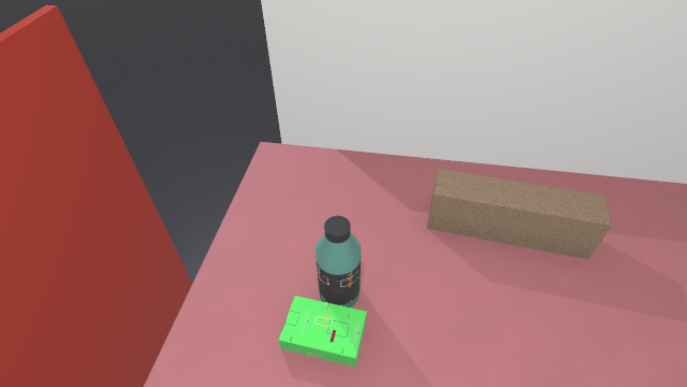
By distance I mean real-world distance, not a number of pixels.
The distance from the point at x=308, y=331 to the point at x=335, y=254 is 11 centimetres.
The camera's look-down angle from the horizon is 46 deg.
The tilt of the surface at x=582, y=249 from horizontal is 90 deg.
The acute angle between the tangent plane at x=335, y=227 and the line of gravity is 90 deg.
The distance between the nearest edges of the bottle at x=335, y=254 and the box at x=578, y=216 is 15 centimetres.
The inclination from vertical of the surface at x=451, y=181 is 90 deg.
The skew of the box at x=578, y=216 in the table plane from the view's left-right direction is 15 deg.
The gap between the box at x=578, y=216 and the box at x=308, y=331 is 18 centimetres.
